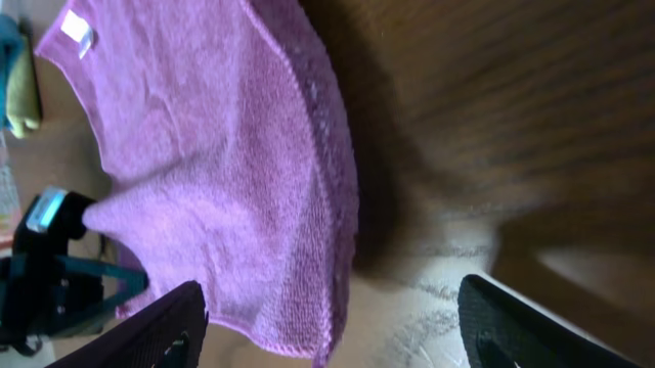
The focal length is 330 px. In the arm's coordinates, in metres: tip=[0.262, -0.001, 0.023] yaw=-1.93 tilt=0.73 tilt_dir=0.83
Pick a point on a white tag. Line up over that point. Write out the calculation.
White tag: at (76, 27)
Spot straight below the gripper: (391, 262)
Gap right in the image ≈ -0.300 m
Gap up in the image ≈ 0.132 m
Image right, in the arm's axes = (cos(yaw), sin(yaw)) = (cos(-1.93), sin(-1.93)) = (-0.352, -0.936)
Image up, in the arm's axes = (-sin(yaw), cos(yaw)) = (0.936, -0.352)
Move = gap right * image right + gap up * image up = -0.300 * (-0.352, -0.936) + 0.132 * (0.936, -0.352) = (0.229, 0.234) m
Goal = tip + move = (0.262, -0.001) + (0.229, 0.234) = (0.491, 0.233) m
Length of the move = sqrt(0.229^2 + 0.234^2) = 0.327 m
Lined up before moving (within 0.02 m)? 0.327 >= 0.02, so no
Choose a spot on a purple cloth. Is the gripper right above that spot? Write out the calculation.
Purple cloth: at (203, 81)
Spot straight below the gripper: (391, 262)
Gap right in the image ≈ -0.121 m
Gap up in the image ≈ 0.074 m
Image right, in the arm's axes = (cos(yaw), sin(yaw)) = (cos(-1.93), sin(-1.93)) = (-0.352, -0.936)
Image up, in the arm's axes = (-sin(yaw), cos(yaw)) = (0.936, -0.352)
Move = gap right * image right + gap up * image up = -0.121 * (-0.352, -0.936) + 0.074 * (0.936, -0.352) = (0.112, 0.087) m
Goal = tip + move = (0.262, -0.001) + (0.112, 0.087) = (0.374, 0.086) m
Length of the move = sqrt(0.112^2 + 0.087^2) = 0.142 m
Lined up (within 0.02 m)? 0.142 >= 0.02, so no
